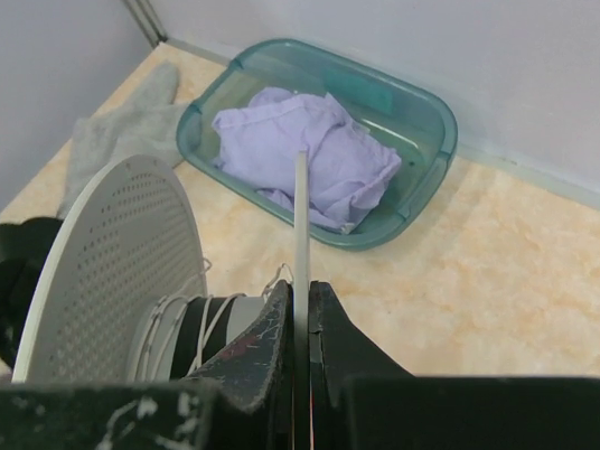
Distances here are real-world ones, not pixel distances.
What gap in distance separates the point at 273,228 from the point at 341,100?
8.97 inches

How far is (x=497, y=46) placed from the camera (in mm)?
530

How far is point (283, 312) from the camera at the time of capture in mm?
111

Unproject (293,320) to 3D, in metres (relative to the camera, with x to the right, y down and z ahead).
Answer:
(-0.001, 0.021, 0.108)

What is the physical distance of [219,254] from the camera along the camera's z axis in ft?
2.247

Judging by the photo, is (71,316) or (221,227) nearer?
(71,316)

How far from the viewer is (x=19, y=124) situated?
0.833m

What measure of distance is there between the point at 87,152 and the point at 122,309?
714 millimetres

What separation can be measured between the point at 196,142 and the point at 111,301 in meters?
0.571

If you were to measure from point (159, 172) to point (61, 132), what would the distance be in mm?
815

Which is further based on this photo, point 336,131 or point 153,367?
point 336,131

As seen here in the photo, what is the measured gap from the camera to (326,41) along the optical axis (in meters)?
0.699

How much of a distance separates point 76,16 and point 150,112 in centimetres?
21.0

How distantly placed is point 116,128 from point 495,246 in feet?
2.026

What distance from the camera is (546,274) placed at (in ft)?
1.867

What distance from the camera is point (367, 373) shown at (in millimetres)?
78

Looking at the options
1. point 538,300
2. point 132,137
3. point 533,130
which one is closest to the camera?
point 538,300

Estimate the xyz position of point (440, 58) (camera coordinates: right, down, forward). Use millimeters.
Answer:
(176, -208, 595)

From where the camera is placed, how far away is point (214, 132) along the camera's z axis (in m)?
0.726

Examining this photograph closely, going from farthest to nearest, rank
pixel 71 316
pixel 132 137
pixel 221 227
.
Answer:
pixel 132 137
pixel 221 227
pixel 71 316

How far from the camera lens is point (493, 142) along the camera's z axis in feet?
2.160

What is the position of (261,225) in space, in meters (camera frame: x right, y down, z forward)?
(-0.054, 0.001, 0.692)
